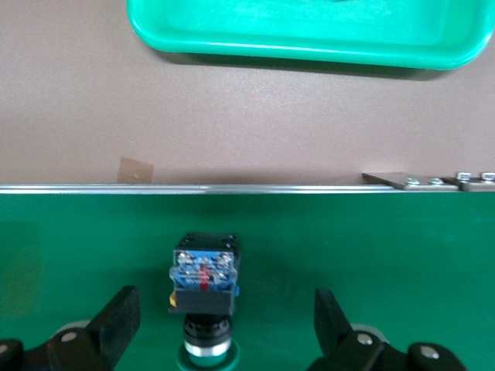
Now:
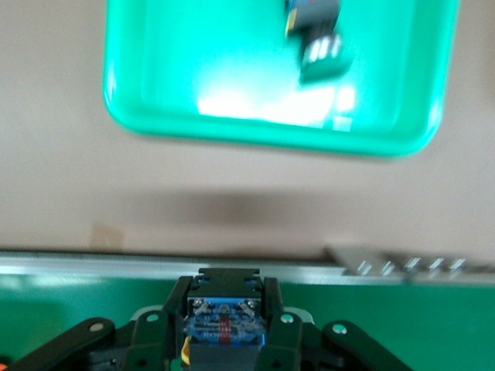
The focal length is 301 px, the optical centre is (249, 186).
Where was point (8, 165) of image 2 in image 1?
[29, 97]
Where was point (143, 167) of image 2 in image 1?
[170, 95]
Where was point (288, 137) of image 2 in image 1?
[326, 51]
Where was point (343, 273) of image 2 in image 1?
[390, 187]
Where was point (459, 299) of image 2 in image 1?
out of view
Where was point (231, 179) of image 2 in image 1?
[263, 105]
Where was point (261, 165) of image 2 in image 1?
[295, 88]
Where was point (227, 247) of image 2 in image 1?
[260, 178]
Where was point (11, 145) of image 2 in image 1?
[30, 76]
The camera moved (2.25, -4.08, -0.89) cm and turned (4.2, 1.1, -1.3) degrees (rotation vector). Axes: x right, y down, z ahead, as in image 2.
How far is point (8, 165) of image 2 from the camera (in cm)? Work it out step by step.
Match in image 1: (29, 97)
Lens distortion: small
With the camera's turn undone = (29, 97) rotated by (-4.2, -1.1, 1.3) degrees = (26, 114)
Parallax in y = 114 - 165 = -51 px
Pixels from centre = 114 - 186 = -72 px
Depth = (focal length * move down - pixels from centre * move ahead) / parallax = (301 * (-4.08) - (-72) * (-0.89)) / (-51) = (-1228.08 - 64.08) / (-51) = -1292.16 / (-51) = 25.3 cm
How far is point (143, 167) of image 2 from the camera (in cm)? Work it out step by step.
Match in image 1: (170, 95)
Lens distortion: small
With the camera's turn undone = (170, 95) rotated by (-4.2, -1.1, 1.3) degrees = (167, 116)
Parallax in y = 116 - 167 = -51 px
Pixels from centre = 116 - 186 = -70 px
Depth = (focal length * move down - pixels from centre * move ahead) / parallax = (301 * (-4.08) - (-70) * (-0.89)) / (-51) = (-1228.08 - 62.3) / (-51) = -1290.38 / (-51) = 25.3 cm
